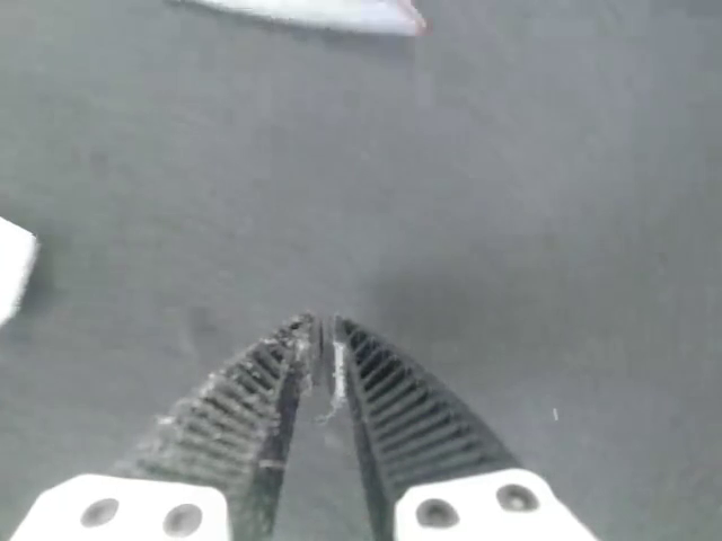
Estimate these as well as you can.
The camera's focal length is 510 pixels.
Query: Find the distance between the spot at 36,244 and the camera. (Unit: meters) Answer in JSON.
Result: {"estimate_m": 0.139}
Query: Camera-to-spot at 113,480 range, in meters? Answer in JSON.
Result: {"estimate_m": 0.077}
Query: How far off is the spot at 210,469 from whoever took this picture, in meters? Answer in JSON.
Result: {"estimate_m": 0.082}
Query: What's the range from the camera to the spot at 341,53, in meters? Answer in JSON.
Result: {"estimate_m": 0.119}
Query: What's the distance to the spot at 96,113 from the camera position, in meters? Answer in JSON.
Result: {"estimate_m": 0.125}
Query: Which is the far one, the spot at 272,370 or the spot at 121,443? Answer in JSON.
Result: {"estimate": "spot at 121,443"}
